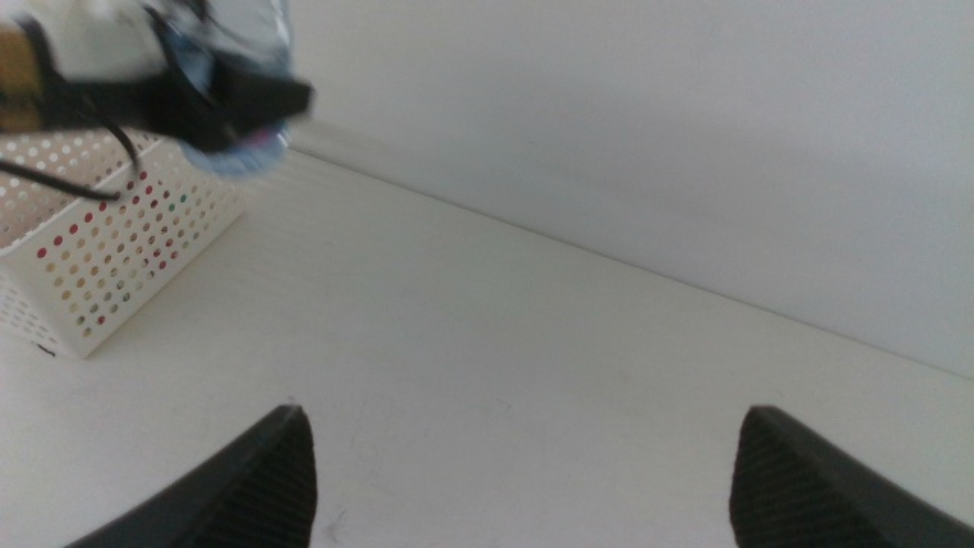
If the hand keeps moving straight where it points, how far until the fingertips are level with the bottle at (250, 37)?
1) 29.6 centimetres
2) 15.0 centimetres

1

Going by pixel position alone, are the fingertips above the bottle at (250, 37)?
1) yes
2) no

2

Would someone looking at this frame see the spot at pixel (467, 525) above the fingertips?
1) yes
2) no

2

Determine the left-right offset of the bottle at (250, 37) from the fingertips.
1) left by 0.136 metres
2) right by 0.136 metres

1

